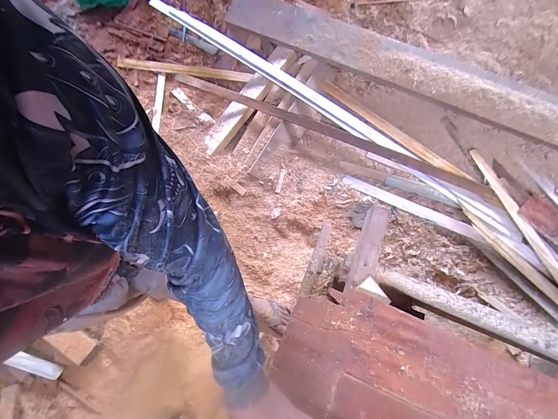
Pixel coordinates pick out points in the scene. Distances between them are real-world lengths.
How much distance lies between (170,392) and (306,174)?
3.531 feet

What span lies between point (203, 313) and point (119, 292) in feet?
0.951

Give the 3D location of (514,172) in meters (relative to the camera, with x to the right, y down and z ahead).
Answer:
(1.125, -0.176, 1.253)

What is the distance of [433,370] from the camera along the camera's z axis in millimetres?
561

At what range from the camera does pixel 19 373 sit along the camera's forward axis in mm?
1000

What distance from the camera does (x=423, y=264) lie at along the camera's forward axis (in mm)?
1224

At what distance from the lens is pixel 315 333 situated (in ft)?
1.892

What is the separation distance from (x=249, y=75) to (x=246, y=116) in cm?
26.9

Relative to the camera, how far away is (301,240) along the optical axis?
1230 millimetres

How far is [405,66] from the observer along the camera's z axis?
49.76 inches

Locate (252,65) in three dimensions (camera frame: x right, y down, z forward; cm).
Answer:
(-14.3, -78.4, 142.8)

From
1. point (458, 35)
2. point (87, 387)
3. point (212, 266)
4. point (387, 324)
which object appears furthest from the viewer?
point (458, 35)

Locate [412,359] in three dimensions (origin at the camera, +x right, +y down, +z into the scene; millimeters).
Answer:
(289, 324, 567)

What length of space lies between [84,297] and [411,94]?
1.487 meters

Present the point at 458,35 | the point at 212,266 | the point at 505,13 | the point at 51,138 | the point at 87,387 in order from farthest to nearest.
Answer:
the point at 458,35
the point at 505,13
the point at 87,387
the point at 212,266
the point at 51,138

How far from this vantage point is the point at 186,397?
0.934 m

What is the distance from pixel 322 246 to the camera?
736 mm

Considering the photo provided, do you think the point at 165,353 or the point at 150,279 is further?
the point at 165,353

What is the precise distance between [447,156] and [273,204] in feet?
2.986

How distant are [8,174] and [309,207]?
116.7 centimetres

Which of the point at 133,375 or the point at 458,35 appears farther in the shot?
the point at 458,35

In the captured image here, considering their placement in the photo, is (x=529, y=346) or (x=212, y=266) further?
(x=529, y=346)

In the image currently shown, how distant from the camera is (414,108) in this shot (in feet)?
4.350
